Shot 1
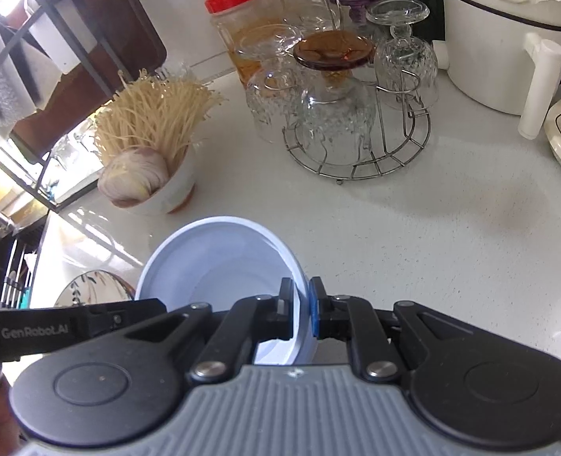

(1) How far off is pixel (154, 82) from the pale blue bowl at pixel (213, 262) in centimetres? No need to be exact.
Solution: About 25 centimeters.
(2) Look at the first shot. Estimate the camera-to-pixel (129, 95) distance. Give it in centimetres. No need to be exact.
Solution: About 28 centimeters.
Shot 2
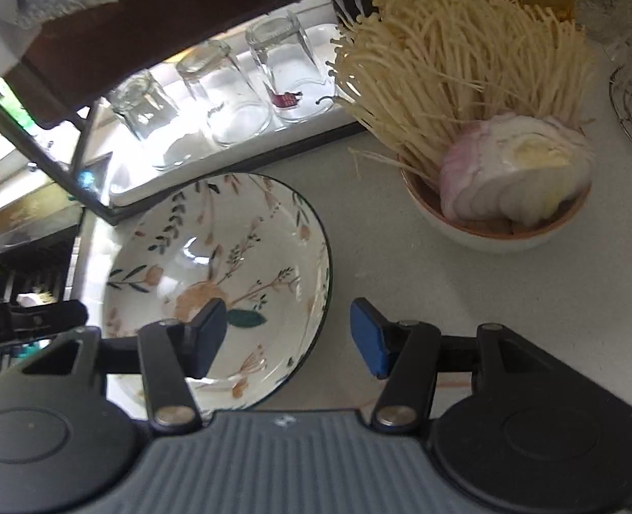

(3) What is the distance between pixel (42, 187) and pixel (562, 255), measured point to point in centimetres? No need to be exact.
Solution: About 60 centimeters.
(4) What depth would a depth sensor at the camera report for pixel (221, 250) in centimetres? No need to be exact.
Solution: About 28 centimeters.
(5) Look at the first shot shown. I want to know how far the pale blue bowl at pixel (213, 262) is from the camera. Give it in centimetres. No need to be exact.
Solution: About 19 centimeters.
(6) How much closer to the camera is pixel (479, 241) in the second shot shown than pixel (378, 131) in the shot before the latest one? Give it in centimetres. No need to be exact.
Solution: 12 centimeters.
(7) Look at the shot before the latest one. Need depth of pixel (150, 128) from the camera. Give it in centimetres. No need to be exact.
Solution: About 28 centimeters.
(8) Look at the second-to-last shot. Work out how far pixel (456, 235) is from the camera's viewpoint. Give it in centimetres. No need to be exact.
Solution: About 22 centimeters.
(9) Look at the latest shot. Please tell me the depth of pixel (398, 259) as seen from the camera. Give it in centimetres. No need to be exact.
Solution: About 25 centimeters.
